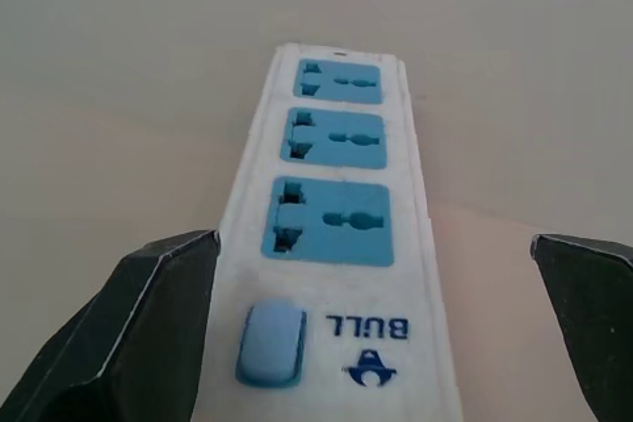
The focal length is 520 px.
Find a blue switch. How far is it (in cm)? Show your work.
Position in the image: (273, 329)
Edge pixels: (241, 340), (303, 347)
Size in the image = sqrt((303 - 241)**2 + (347 - 340)**2) = 62 px
Actual size ~ 1.3 cm
Distance = focal length * actual size / size in the image = 520 * 1.3 / 62 = 10.9 cm
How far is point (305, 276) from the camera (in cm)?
12.7
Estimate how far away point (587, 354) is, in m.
0.084
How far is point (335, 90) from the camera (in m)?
0.201
